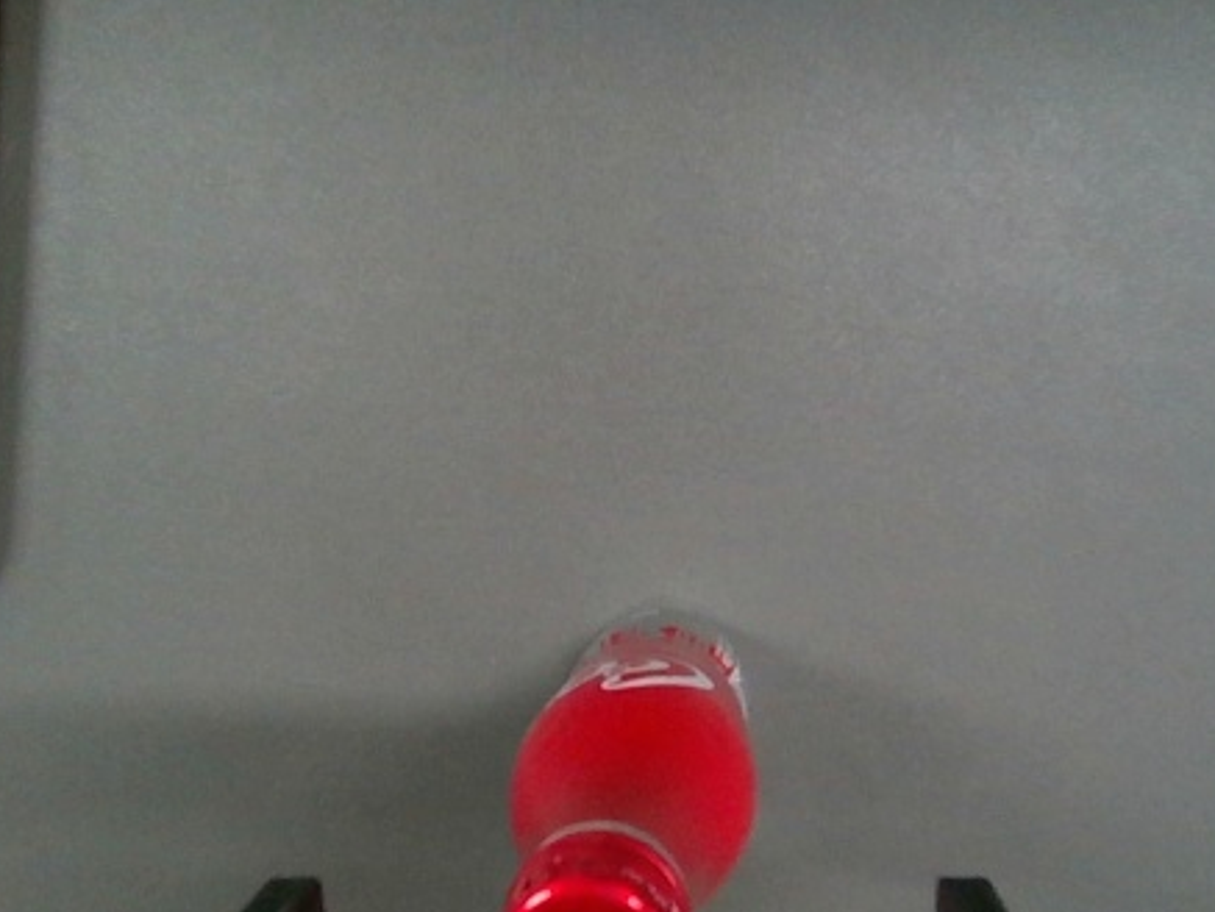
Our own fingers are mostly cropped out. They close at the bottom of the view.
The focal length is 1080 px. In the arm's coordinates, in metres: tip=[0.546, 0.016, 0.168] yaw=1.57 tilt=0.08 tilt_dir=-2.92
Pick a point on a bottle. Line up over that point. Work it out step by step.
Bottle: pixel (663, 807)
Going straight down, the gripper lands at: (620, 889)
Error right in the image ≈ 0.005 m
Error up in the image ≈ 0.001 m
Image right, in the arm's axes = (cos(yaw), sin(yaw)) = (cos(1.57), sin(1.57)) = (0.001, 1.000)
Image up, in the arm's axes = (-sin(yaw), cos(yaw)) = (-1.000, 0.001)
Move = error right · image right + error up · image up = 0.005 · (0.001, 1.000) + 0.001 · (-1.000, 0.001) = (-0.001, 0.005) m
Goal = tip + move = (0.546, 0.016) + (-0.001, 0.005) = (0.545, 0.021) m
Distance to move = √((-0.001)² + 0.005²) = 0.005 m
Lined up before the move (within 0.02 m)? 0.005 < 0.02, so yes
